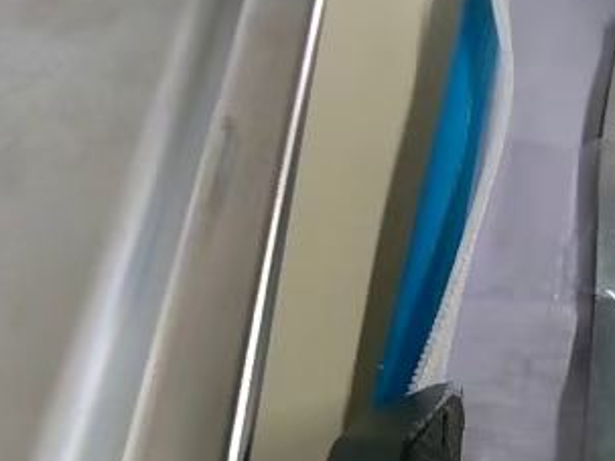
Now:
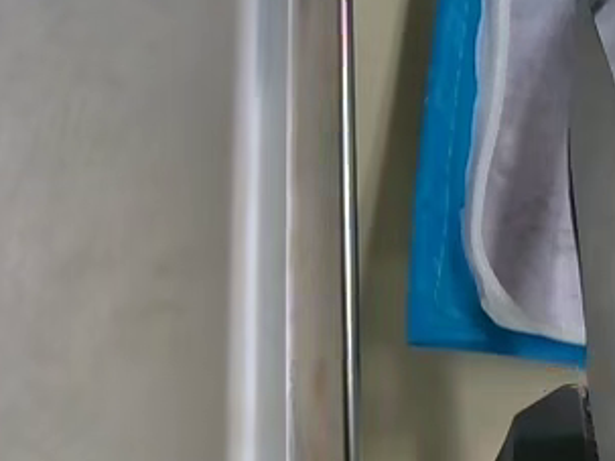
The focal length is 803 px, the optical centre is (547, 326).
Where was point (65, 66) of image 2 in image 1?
out of view
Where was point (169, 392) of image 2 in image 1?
out of view
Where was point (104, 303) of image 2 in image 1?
out of view
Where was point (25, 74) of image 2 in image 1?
out of view
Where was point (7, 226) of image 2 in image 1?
out of view
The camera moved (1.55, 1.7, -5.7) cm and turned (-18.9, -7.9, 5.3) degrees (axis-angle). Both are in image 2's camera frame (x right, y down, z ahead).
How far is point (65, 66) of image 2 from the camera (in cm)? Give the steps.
Same point in image 1: out of view, so can't triangulate
Depth ≈ 18.6 cm
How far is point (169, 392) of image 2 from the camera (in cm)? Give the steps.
Same point in image 1: out of view, so can't triangulate
Depth ≈ 16.1 cm
